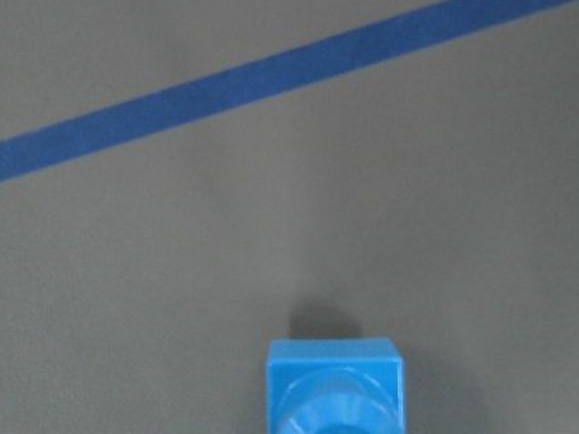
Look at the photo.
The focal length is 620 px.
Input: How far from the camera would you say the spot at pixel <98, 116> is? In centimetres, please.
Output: 17.1 cm
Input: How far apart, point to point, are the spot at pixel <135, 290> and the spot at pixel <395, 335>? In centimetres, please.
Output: 7.5 cm
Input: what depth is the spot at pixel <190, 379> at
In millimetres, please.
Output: 178 mm
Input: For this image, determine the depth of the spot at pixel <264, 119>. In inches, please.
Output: 6.7 in
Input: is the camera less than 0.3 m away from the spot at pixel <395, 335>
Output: yes
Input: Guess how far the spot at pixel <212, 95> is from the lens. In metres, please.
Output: 0.170 m
